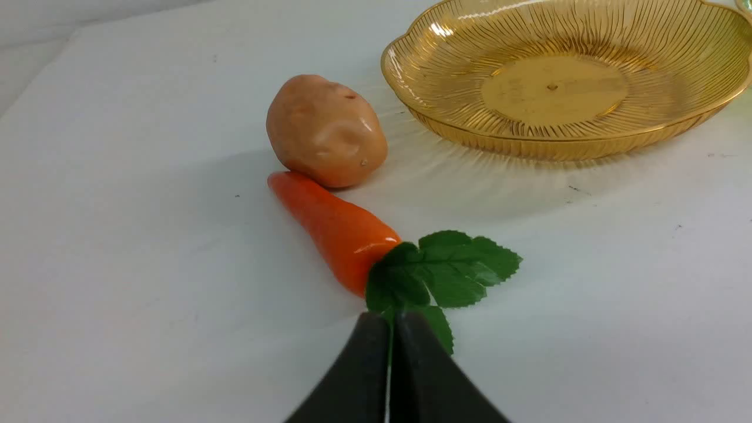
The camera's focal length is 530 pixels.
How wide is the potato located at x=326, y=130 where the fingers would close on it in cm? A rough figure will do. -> 8
